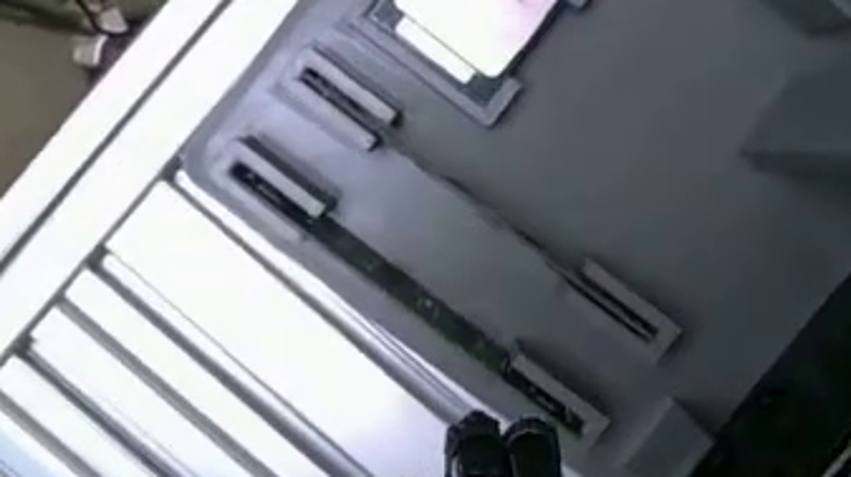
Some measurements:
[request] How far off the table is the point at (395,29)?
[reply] Roughly 0.8in.
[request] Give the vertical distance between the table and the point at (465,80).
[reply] Roughly 0.8in.
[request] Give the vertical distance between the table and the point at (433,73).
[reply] Roughly 0.7in.
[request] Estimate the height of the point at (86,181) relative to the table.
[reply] Roughly 0.0in.
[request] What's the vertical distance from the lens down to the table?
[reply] Roughly 13.1in.
